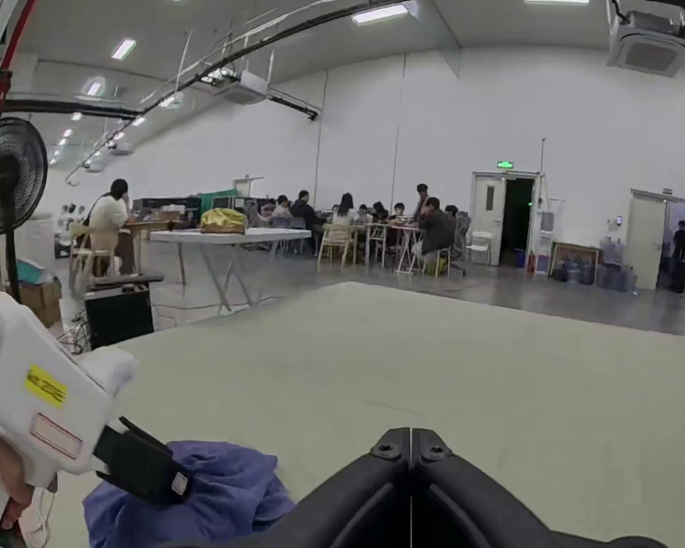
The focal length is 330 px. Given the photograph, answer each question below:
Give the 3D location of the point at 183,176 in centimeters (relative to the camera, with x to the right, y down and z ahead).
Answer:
(-544.2, -323.4, 999.8)

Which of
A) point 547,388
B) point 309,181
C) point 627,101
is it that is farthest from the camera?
point 309,181

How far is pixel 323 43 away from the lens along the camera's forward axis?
23.034 ft

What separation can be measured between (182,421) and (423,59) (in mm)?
8781

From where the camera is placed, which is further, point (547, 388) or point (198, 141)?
point (198, 141)

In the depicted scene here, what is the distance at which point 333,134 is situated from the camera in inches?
336.97

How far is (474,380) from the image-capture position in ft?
2.007

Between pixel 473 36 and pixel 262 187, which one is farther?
pixel 262 187

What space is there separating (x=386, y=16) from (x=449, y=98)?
2.425 meters

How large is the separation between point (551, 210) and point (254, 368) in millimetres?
6900

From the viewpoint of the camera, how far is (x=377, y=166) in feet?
25.945

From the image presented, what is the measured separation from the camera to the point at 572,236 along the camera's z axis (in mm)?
5491

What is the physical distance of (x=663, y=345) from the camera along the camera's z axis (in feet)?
2.305

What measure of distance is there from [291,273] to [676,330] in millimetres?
5243

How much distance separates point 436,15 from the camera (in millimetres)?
5061

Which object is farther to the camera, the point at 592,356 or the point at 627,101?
the point at 627,101

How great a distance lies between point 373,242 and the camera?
5.978 m

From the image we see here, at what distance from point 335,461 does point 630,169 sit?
7.517 metres

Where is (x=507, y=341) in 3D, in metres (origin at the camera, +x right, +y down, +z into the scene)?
(0.472, 0.195, 0.841)

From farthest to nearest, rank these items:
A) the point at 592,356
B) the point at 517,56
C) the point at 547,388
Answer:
the point at 517,56
the point at 592,356
the point at 547,388

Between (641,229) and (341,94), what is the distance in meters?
8.234

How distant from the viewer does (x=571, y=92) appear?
198.11 inches

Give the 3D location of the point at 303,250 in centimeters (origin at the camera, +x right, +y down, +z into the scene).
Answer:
(-79.4, -47.8, 658.0)
